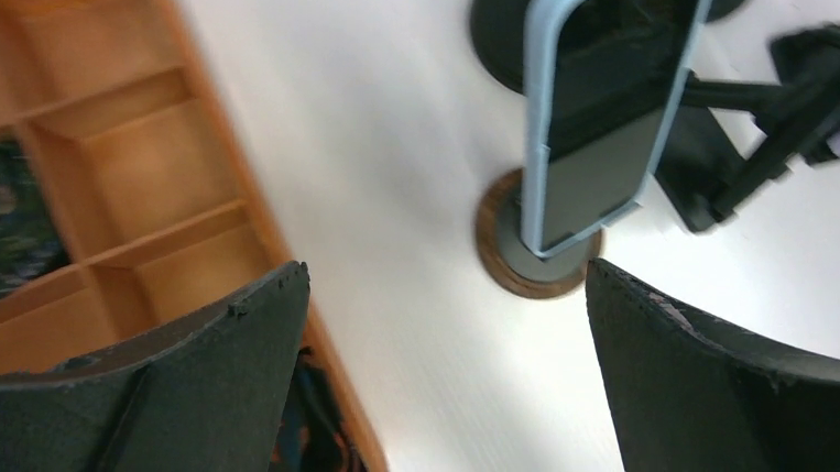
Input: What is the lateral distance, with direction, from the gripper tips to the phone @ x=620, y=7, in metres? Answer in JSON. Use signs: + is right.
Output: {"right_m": 0.057}
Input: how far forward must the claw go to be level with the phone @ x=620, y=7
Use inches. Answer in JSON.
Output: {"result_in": 2.6}
